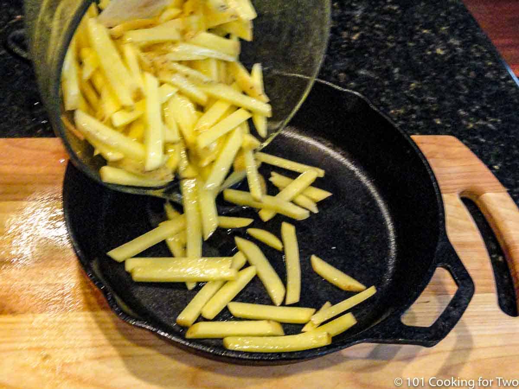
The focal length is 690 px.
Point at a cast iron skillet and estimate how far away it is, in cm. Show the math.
Location: (340, 234)
Endpoints: (78, 256), (443, 218)
Size in the image = √((443 − 78)² + (256 − 218)²) = 367 px
True size ≈ 30.2 cm
Distance from the camera = focal length × true size / size in the image = 690 × 30.2 / 367 = 56.8 cm
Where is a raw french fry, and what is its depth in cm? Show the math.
Location: (176, 262)
Endpoints: (124, 263), (231, 262)
Size in the image = √((231 − 124)² + (263 − 262)²) = 107 px
True size ≈ 8.2 cm
Distance from the camera = focal length × true size / size in the image = 690 × 8.2 / 107 = 52.9 cm
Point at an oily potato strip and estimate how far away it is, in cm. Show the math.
Location: (181, 274)
Endpoints: (131, 274), (236, 273)
Size in the image = √((236 − 131)² + (274 − 273)²) = 105 px
True size ≈ 7.9 cm
Distance from the camera = focal length × true size / size in the image = 690 × 7.9 / 105 = 51.9 cm
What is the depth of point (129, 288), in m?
0.525
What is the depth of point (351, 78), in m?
0.739
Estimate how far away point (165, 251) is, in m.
0.551
